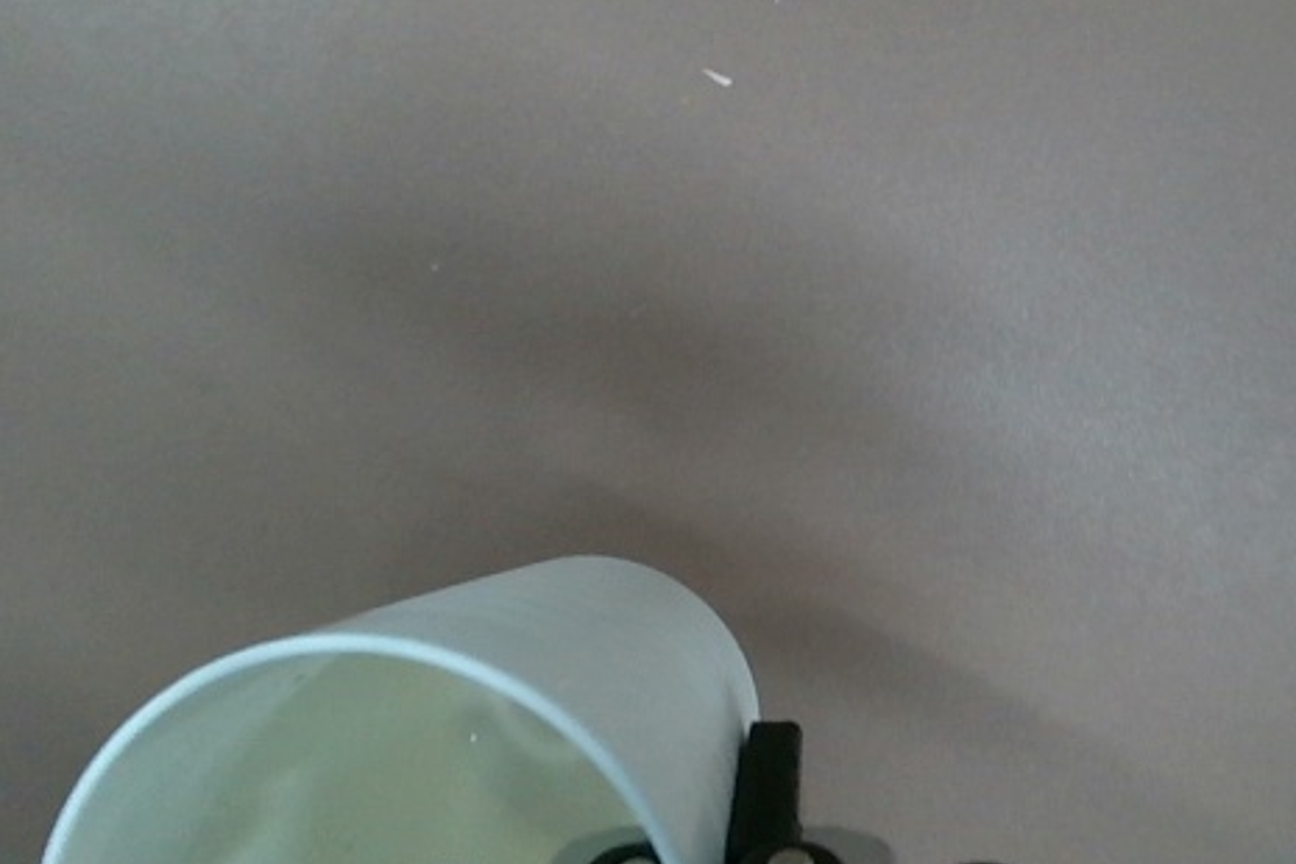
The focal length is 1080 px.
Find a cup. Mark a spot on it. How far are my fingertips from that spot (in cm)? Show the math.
Where the fingertips would meet: at (738, 781), depth ≈ 16.4 cm
Cup: at (483, 726), depth ≈ 20.1 cm
Ahead = object depth - fingertip depth = 20.1 - 16.4 = 3.7 cm
Right of the fingertips ≈ -5.0 cm
Down from the fingertips ≈ 0.3 cm
Total distance = √(ahead² + right² + down²) = √(3.7² + (-5.0)² + 0.3²) = 6.2 cm
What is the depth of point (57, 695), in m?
0.24
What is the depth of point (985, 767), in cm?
23.2
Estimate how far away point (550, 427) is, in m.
0.23
